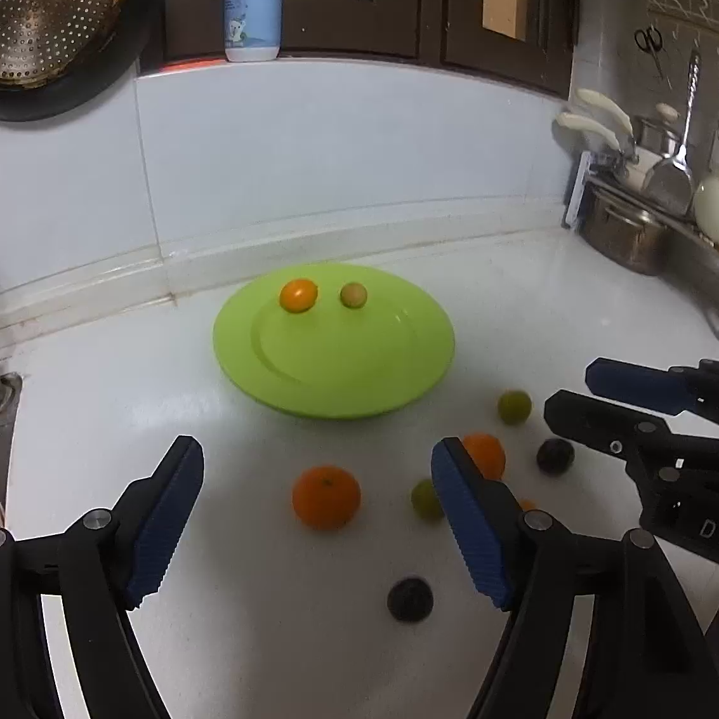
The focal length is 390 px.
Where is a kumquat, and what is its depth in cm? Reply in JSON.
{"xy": [298, 296], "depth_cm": 38.0}
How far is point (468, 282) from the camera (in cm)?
45.9
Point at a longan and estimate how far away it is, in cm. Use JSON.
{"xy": [352, 295], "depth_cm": 39.1}
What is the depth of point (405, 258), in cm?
50.1
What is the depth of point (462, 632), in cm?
16.8
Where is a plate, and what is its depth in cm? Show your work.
Pixel: (424, 368)
Edges: (212, 329), (454, 353)
Apparent size = sqrt((454 - 212)^2 + (353 - 329)^2) = 243 px
Real size: about 21.7 cm
Depth = focal length * real size / apparent size = 390 * 21.7 / 243 = 34.8 cm
